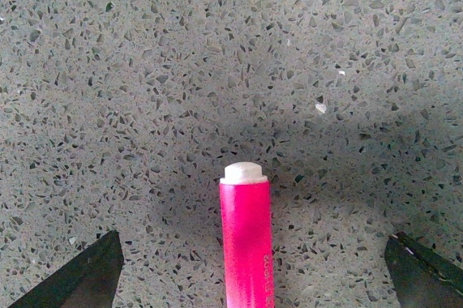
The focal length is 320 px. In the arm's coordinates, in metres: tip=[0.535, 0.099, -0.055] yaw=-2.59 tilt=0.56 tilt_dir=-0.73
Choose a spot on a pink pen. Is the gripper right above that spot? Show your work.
Pink pen: at (248, 262)
Where the gripper would land: (247, 241)
Error right in the image ~ 0.001 m
Error up in the image ~ -0.006 m
Image right, in the arm's axes = (cos(yaw), sin(yaw)) = (cos(-2.59), sin(-2.59)) = (-0.852, -0.524)
Image up, in the arm's axes = (-sin(yaw), cos(yaw)) = (0.524, -0.852)
Move = error right * image right + error up * image up = 0.001 * (-0.852, -0.524) + (-0.006) * (0.524, -0.852) = (-0.004, 0.005) m
Target = tip + move = (0.535, 0.099) + (-0.004, 0.005) = (0.531, 0.104) m
Distance to move = sqrt((-0.004)**2 + 0.005**2) = 0.006 m
Lined up (within 0.02 m)? 0.006 < 0.02, so yes
